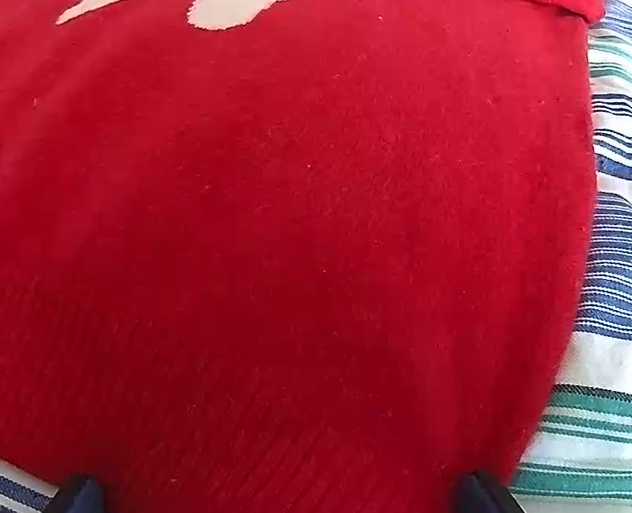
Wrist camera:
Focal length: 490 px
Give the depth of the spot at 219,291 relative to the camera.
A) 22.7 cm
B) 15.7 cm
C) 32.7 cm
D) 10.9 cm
D)
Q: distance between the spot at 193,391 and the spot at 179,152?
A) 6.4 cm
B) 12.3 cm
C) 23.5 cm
A)
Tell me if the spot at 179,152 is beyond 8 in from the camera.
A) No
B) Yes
A)
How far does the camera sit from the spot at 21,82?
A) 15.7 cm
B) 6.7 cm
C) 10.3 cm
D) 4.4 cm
A)
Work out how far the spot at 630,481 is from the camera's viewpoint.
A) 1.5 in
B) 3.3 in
B)
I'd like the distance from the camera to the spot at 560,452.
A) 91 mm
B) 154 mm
A)
